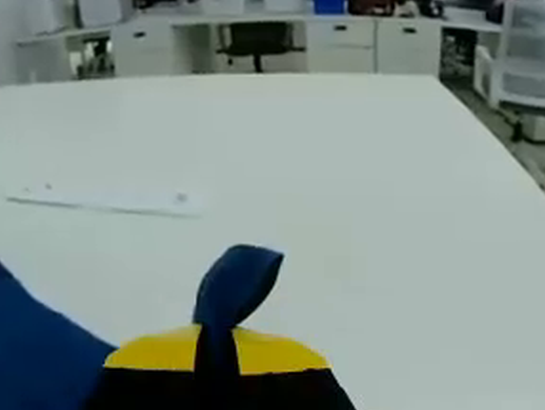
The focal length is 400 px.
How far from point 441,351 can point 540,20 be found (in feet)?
6.639

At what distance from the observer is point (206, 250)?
0.397m

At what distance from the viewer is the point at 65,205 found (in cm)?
46.4

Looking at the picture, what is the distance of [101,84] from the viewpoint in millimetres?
933

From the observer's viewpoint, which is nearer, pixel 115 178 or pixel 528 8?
pixel 115 178

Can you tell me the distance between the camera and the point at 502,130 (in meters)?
2.473

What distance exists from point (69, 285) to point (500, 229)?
0.452m

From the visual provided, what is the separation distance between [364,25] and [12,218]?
2069mm

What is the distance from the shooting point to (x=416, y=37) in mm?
2042

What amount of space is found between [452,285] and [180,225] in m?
0.286

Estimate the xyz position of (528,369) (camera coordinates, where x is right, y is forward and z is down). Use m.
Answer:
(0.203, 0.251, 0.133)

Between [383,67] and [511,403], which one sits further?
[383,67]

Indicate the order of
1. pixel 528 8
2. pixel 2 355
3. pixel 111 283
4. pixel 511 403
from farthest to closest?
pixel 528 8 > pixel 111 283 > pixel 2 355 > pixel 511 403

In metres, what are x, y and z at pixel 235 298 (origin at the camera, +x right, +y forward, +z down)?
(-0.012, 0.129, 0.031)

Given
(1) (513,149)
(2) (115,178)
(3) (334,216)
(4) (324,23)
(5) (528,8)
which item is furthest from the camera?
(1) (513,149)

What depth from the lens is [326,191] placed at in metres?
0.488

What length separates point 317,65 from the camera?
2181 mm

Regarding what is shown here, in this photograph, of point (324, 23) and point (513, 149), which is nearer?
point (324, 23)

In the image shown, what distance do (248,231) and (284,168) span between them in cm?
14.5

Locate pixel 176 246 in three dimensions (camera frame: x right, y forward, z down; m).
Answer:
(-0.097, 0.401, 0.044)

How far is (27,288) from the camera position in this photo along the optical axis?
334 mm

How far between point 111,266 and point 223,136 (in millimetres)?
326

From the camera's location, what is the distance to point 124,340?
0.974ft
